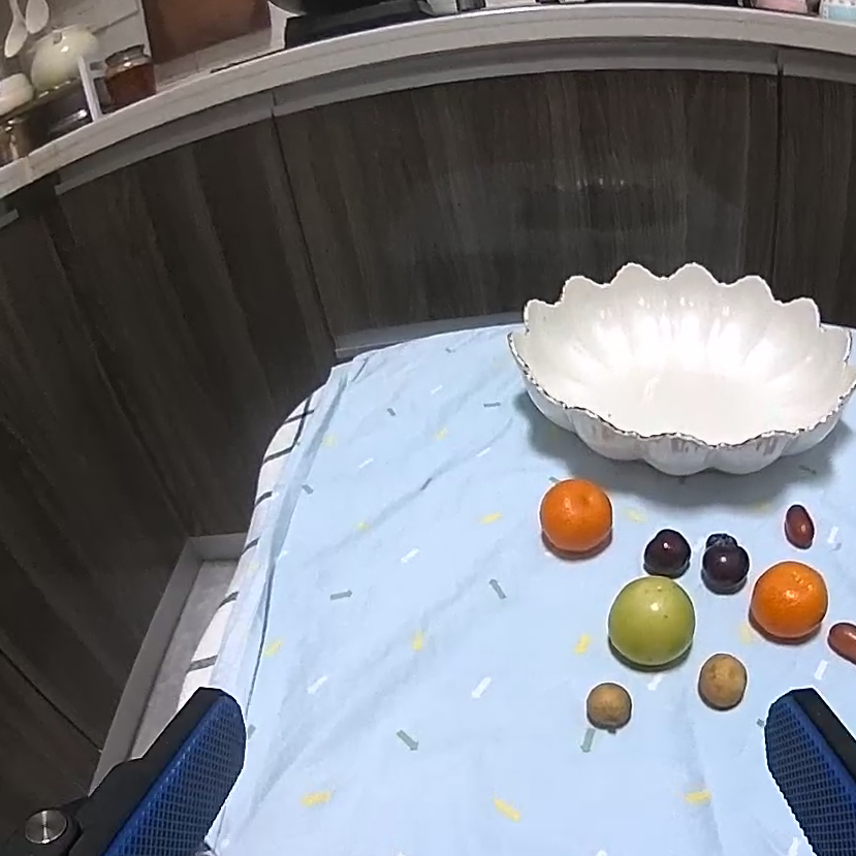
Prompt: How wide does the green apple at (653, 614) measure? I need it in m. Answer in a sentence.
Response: That'd be about 0.046 metres.

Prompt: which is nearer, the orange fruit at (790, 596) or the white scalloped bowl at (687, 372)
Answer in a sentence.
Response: The orange fruit is closer.

